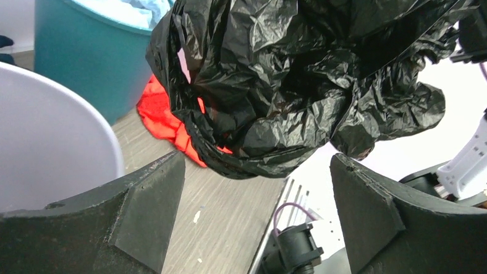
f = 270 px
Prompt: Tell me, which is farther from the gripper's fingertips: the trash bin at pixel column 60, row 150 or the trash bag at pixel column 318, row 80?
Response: the trash bin

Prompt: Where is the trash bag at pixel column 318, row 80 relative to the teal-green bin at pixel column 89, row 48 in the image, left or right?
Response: right

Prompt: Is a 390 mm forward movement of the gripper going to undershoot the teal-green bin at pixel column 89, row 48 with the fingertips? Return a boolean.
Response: false

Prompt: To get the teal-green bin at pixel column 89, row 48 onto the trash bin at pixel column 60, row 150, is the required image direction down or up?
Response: down

